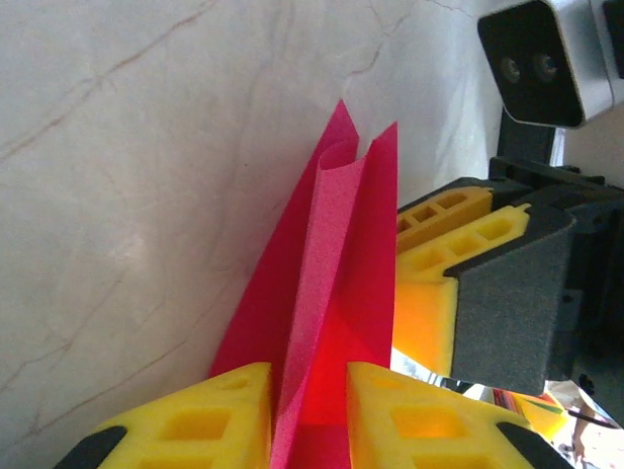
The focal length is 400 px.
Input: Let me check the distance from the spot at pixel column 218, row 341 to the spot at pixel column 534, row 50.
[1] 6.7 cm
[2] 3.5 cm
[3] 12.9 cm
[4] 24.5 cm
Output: 3
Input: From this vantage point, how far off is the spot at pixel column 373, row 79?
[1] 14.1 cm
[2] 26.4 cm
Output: 1
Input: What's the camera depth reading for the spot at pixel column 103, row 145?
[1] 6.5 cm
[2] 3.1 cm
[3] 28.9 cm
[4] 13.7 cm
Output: 1
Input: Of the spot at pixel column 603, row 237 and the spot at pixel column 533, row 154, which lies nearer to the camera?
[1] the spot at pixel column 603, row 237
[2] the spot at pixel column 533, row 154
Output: 1
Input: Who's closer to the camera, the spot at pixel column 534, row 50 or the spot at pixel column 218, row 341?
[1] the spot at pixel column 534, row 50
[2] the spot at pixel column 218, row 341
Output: 2
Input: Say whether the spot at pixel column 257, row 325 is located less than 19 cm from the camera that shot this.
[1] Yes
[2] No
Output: 1
